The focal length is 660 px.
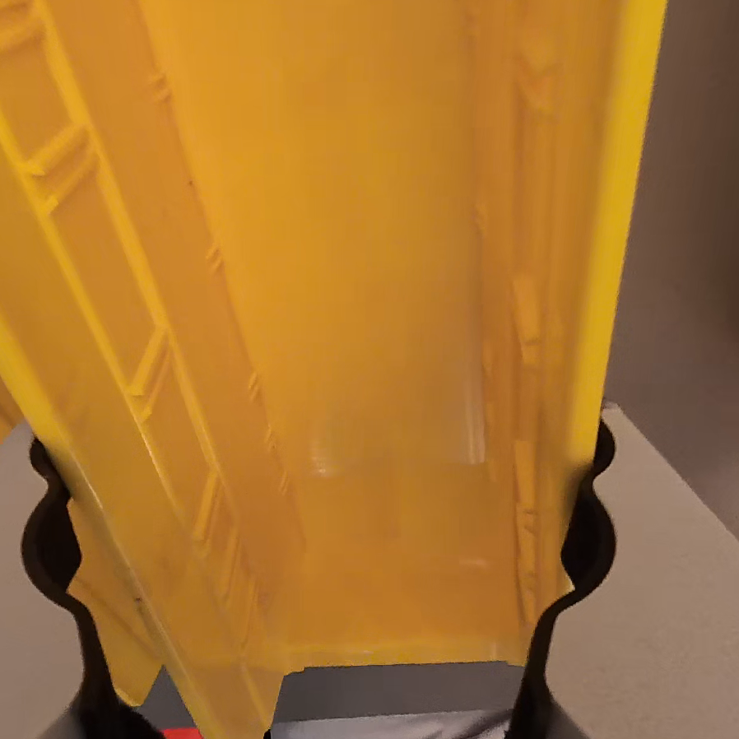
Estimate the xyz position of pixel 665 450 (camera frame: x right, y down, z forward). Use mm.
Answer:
(121, 36, 280)

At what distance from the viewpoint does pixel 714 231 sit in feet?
0.751

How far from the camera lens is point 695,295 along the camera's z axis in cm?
24.1

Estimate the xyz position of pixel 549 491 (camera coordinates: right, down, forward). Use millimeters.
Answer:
(36, 26, 136)

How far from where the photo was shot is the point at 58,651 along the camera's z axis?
70 millimetres

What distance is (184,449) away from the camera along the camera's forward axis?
165mm

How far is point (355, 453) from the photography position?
0.827 ft

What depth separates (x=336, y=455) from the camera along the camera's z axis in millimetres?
254

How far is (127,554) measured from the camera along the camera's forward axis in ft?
0.439

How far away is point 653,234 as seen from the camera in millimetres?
230

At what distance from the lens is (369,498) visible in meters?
0.262

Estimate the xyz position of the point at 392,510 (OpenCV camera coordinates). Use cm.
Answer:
(0.9, 5.8, 26.1)
